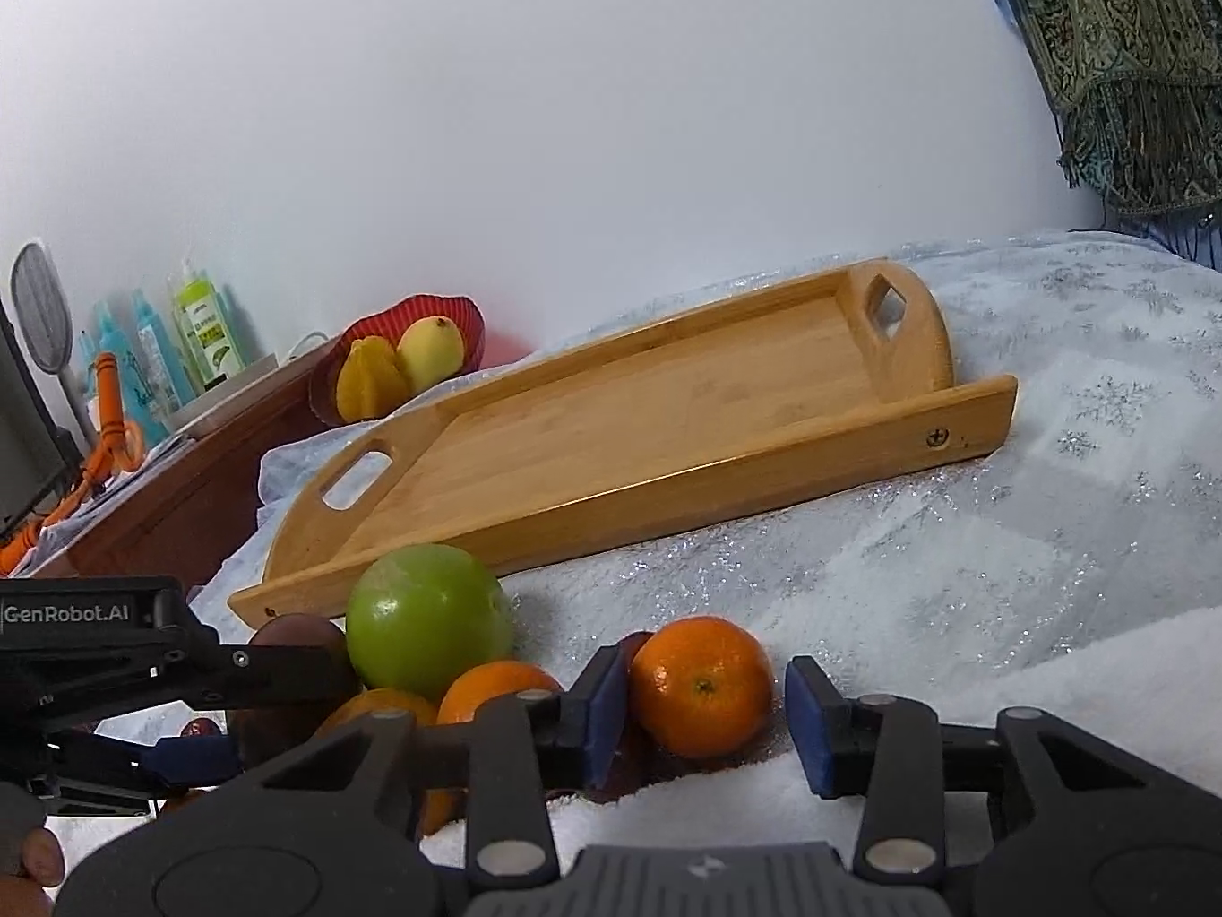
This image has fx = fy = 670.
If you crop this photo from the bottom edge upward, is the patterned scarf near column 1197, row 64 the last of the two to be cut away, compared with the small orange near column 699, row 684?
Yes.
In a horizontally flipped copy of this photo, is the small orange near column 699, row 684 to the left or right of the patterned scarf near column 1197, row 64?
Right.
